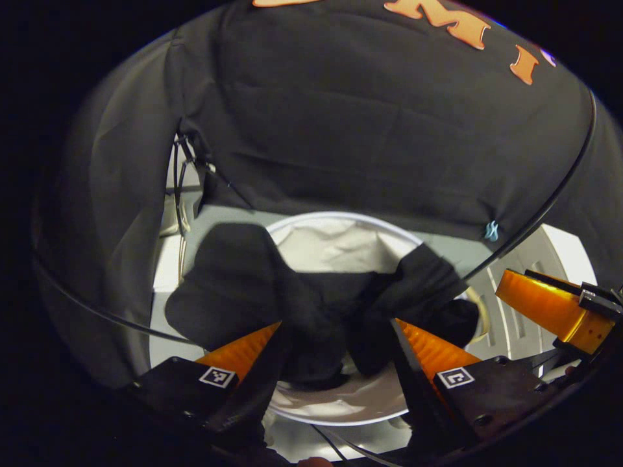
Query: Estimate the camera's range to pixel (313, 109).
(A) 79.6 inches (B) 41.6 inches (C) 21.8 inches (D) 152.1 inches
Result: C
Query: Checking: how far is pixel (277, 170) from my camera right now?
(A) 31.4 inches (B) 65.8 inches
Result: A
Query: I'd like the distance from the camera to pixel (341, 244).
(A) 7.4 inches (B) 15.4 inches
Result: B
